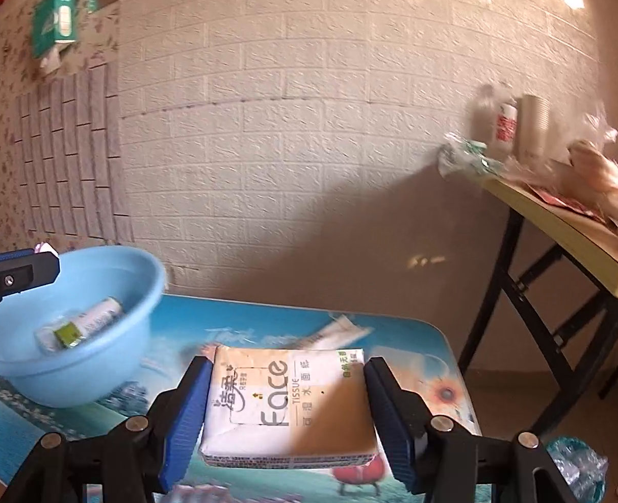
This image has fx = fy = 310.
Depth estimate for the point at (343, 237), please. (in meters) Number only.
0.802

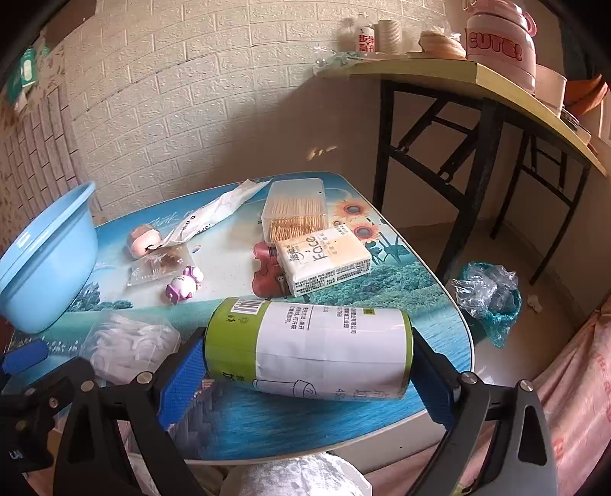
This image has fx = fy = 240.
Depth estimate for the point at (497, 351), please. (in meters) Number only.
0.601

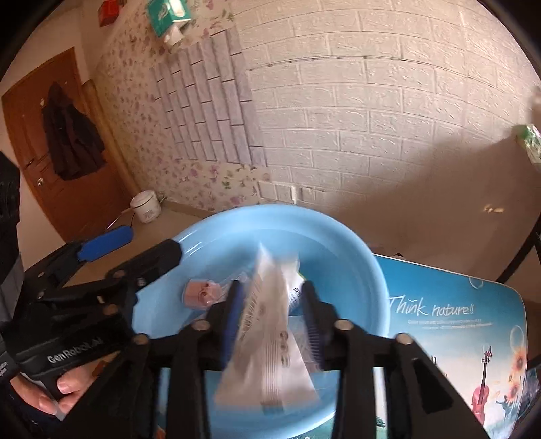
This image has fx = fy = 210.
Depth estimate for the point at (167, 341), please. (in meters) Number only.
0.069

